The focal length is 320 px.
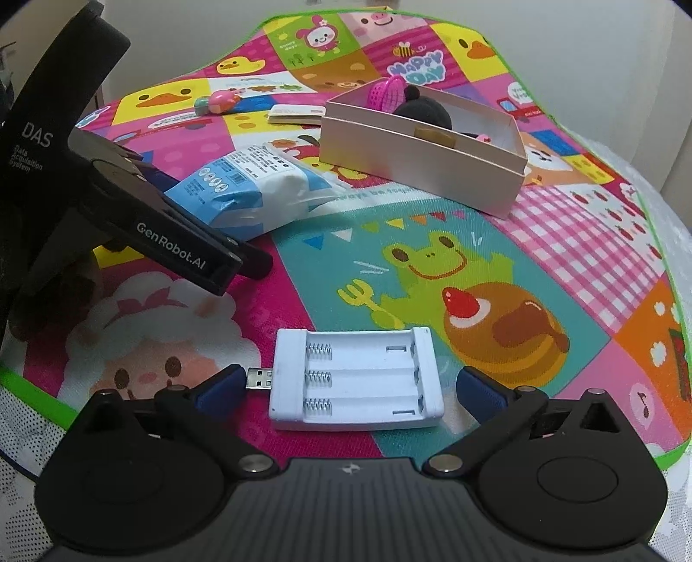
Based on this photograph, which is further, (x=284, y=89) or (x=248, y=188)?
(x=284, y=89)

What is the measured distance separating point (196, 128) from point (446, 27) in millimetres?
703

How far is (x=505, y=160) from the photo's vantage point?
247 mm

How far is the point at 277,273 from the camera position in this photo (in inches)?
7.72

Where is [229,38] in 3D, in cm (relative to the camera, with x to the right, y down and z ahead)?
(-60.4, -124.8, 114.0)

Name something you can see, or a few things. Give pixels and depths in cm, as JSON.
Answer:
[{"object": "white battery charger", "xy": [355, 381], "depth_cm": 12.7}]

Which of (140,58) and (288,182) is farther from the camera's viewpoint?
(140,58)

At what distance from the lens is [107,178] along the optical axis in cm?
9.3

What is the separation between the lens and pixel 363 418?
0.12 meters

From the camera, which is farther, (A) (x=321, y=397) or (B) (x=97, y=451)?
(A) (x=321, y=397)

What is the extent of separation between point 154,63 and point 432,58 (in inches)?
68.96

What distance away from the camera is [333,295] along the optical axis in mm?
189

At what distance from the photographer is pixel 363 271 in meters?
0.20

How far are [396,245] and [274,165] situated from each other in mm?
102

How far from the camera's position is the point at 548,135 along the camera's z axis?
55.5 centimetres

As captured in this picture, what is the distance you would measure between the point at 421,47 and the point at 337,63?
8.51 inches

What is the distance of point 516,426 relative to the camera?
0.218 feet

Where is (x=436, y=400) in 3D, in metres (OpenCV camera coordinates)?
(0.033, 0.043, 0.118)
